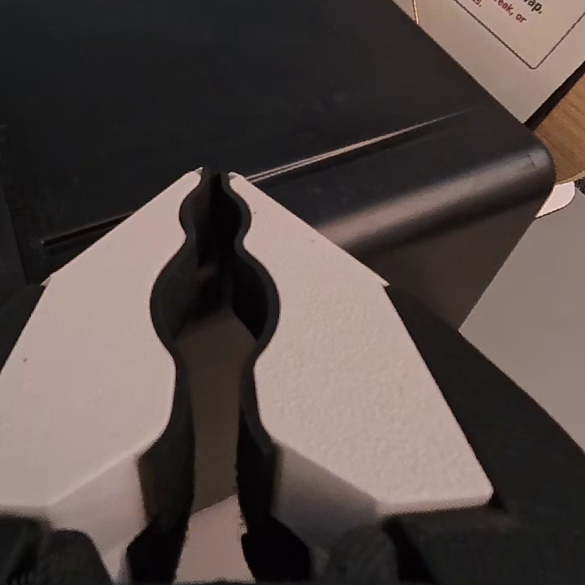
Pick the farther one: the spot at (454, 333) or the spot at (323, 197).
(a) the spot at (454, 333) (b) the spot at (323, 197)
b
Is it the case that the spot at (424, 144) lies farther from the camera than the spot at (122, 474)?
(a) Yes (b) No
a
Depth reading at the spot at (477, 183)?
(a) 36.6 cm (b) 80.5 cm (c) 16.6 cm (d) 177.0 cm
c
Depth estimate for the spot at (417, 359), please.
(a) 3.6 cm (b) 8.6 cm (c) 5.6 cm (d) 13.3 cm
b
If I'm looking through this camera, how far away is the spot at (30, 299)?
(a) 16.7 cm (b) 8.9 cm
b
